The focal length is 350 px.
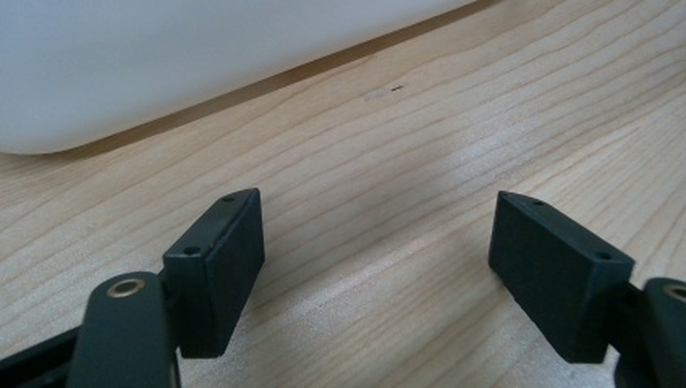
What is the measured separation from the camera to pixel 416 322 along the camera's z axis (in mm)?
96

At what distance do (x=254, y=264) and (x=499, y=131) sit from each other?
9.8cm

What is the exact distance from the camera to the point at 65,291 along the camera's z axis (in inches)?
3.94

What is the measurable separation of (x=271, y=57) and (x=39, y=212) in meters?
0.091

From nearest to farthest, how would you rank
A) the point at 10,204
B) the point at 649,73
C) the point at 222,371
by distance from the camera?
the point at 222,371, the point at 10,204, the point at 649,73

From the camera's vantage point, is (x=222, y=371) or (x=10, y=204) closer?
(x=222, y=371)

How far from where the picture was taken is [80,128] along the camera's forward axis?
0.110m

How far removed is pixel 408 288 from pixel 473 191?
0.132 feet

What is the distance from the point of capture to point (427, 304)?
98mm

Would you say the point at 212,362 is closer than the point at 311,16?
Yes

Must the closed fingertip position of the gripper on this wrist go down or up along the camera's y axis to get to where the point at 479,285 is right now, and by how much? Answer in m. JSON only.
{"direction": "down", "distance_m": 0.019}

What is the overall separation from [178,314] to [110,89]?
77 mm

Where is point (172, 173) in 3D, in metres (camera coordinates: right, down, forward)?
(-0.058, -0.007, 0.119)

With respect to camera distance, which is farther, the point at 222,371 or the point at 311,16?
the point at 311,16

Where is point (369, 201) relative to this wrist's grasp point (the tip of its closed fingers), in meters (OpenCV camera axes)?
(-0.001, -0.005, 0.001)

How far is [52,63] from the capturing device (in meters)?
0.091

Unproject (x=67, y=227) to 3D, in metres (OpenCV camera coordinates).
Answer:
(-0.087, 0.010, 0.110)

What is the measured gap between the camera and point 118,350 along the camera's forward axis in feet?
0.159

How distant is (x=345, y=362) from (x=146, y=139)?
102 millimetres

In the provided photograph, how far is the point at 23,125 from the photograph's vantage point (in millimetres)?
102

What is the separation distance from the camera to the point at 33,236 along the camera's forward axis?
0.108 m

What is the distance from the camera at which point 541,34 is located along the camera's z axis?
0.156 metres

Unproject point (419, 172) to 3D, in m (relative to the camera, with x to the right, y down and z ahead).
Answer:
(0.026, -0.008, 0.120)

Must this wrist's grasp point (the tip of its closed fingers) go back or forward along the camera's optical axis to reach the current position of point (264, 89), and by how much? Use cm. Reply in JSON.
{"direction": "forward", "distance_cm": 2.5}

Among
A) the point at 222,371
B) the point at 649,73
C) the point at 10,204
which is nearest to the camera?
the point at 222,371

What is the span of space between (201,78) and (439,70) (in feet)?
0.302

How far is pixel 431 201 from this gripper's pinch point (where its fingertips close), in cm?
2.0
